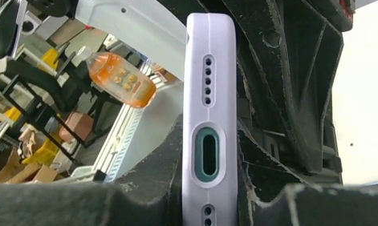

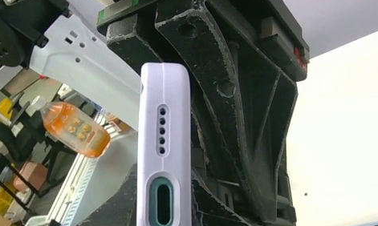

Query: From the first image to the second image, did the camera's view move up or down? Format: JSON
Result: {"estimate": "up"}
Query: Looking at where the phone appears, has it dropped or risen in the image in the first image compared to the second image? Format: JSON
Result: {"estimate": "risen"}
